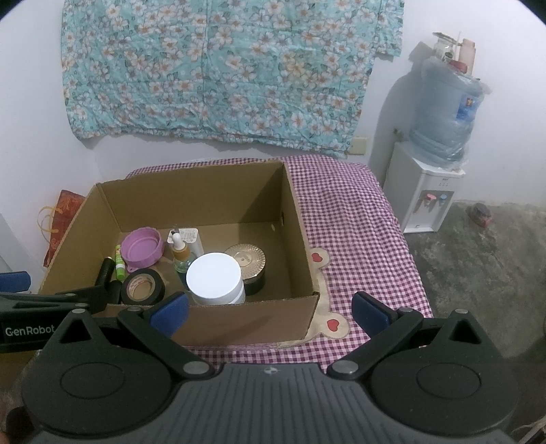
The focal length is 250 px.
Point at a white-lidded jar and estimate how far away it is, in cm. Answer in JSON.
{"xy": [213, 276], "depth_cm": 21.9}
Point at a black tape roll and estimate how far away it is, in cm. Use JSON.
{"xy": [143, 287], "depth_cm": 30.8}
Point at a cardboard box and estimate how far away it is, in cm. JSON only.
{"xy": [249, 202], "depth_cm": 37.8}
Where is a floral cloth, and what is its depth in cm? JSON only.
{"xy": [268, 71], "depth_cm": 76.1}
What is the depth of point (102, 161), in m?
0.942
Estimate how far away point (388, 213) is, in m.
0.415
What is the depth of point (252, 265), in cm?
30.1
